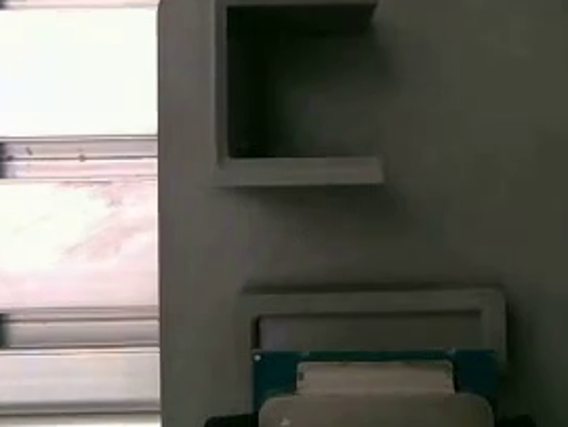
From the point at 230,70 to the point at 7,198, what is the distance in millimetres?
73

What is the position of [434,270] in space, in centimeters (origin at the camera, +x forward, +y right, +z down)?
(19.1, 3.4, 1.3)

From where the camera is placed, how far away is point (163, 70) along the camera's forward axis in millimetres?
191

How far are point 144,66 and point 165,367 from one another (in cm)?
6.9

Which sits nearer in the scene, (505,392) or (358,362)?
(358,362)

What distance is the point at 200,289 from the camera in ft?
0.63

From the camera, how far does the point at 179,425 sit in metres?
0.20

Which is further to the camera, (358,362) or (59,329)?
(59,329)

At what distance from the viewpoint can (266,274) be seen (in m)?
0.19

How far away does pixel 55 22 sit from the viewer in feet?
0.64

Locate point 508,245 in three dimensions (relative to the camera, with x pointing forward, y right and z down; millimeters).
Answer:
(190, 51, 7)

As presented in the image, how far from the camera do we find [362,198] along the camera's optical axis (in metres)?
0.19

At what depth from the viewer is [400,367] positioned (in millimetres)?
161

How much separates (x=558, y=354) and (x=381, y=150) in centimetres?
6.1

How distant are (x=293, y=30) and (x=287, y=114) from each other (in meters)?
0.02

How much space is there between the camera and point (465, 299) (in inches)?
7.10

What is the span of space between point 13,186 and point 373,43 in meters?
0.09

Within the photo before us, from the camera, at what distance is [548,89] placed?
0.19m

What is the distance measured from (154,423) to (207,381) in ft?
0.06

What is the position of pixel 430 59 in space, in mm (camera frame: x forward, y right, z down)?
(188, 34, -35)
